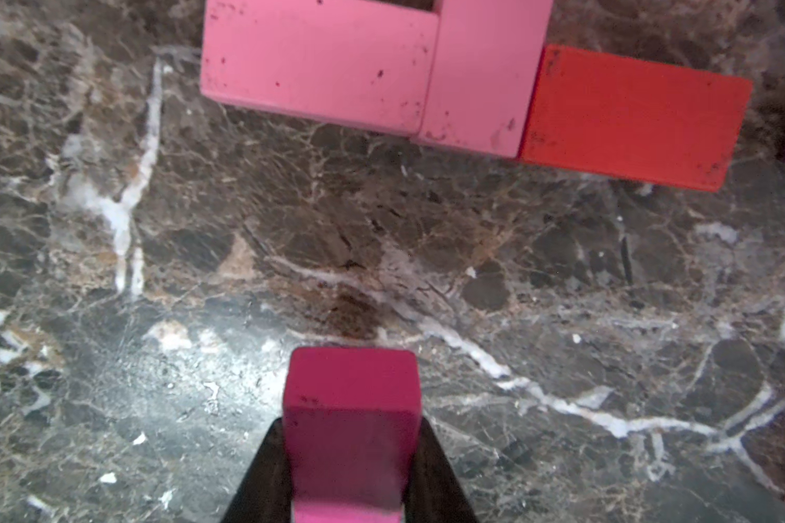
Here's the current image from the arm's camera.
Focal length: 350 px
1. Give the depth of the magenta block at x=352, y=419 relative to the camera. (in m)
0.076 m, roughly.
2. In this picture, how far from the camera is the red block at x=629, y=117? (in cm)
It's 10.0 cm away.
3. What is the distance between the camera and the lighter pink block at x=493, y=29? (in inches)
It's about 3.8 in away.
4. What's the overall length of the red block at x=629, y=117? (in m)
About 0.061 m.
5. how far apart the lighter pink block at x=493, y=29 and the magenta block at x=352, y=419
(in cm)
About 9.9 cm, straight-line.
